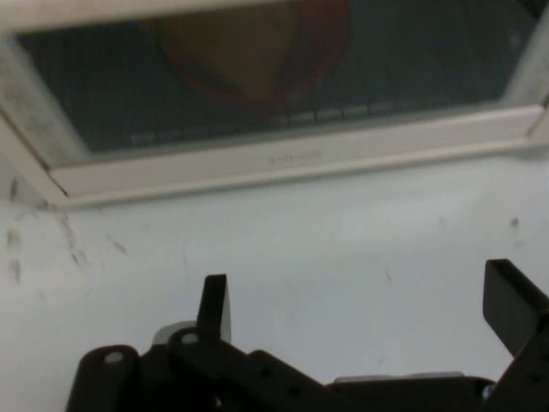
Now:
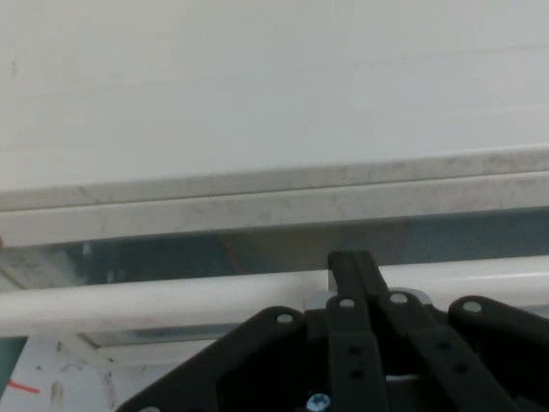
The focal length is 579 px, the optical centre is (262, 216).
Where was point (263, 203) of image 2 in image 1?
out of view
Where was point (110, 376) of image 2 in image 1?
[67, 220]
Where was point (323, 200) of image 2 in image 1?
out of view
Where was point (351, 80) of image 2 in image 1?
out of view
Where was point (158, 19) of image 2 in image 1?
out of view
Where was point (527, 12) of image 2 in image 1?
out of view
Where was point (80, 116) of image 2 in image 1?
out of view
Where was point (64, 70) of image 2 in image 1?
out of view
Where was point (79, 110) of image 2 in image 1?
out of view
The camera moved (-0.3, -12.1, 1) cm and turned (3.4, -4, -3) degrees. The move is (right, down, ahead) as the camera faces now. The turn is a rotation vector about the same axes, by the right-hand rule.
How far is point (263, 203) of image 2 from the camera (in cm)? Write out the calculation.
In image 1: out of view, so can't triangulate
Depth ≈ 26.5 cm
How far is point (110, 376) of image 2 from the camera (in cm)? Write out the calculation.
In image 1: (67, 220)
Lens distortion: small
Without the rotation = (67, 220) rotated by (-3.4, 4, 3) degrees = (110, 245)
Shift in y = 245 − 376 = -131 px
Pixels from centre = 245 − 216 = 29 px
Depth = (focal length × move down − pixels from centre × move ahead) ÷ shift = (579 × (-12.1) − 29 × 1) ÷ (-131) = (-7005.9 − 29) ÷ (-131) = -7034.9 ÷ (-131) = 53.7 cm
